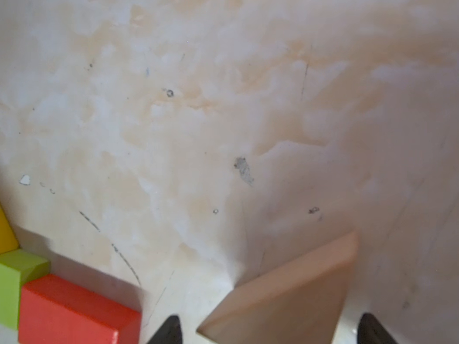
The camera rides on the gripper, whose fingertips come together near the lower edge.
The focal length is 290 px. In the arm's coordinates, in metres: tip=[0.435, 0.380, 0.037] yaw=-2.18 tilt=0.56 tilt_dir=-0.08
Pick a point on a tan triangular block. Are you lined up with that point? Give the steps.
Tan triangular block: at (286, 320)
Where the gripper would land: (265, 337)
Gap right in the picture ~ 0.009 m
Gap up in the picture ~ 0.011 m
Picture right, in the arm's axes = (cos(yaw), sin(yaw)) = (cos(-2.18), sin(-2.18)) = (-0.572, -0.820)
Picture up, in the arm's axes = (-sin(yaw), cos(yaw)) = (0.820, -0.572)
Move = gap right * picture right + gap up * picture up = 0.009 * (-0.572, -0.820) + 0.011 * (0.820, -0.572) = (0.004, -0.014) m
New position = tip + move = (0.435, 0.380) + (0.004, -0.014) = (0.439, 0.366) m
Distance to move = sqrt(0.004**2 + (-0.014)**2) = 0.015 m
Lined up (within 0.02 m)? 0.015 < 0.02, so yes
